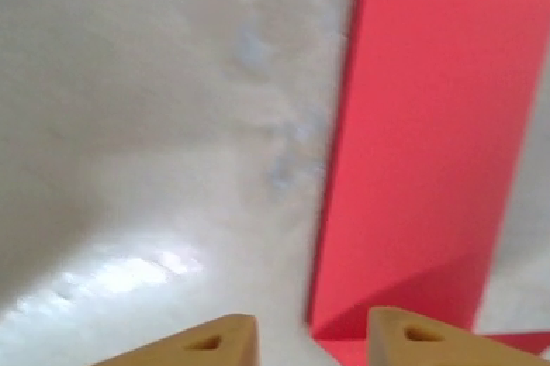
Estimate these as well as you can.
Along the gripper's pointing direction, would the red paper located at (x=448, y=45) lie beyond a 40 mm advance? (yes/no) Yes.
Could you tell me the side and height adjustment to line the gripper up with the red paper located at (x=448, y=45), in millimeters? 40 mm to the right; 26 mm up.
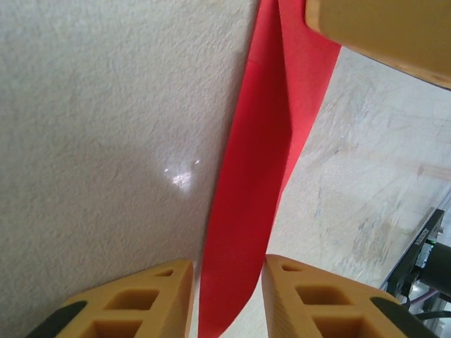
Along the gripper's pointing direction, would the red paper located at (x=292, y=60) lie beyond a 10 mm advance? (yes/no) Yes.
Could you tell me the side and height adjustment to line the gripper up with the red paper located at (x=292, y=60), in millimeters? 21 mm to the right; 64 mm up.
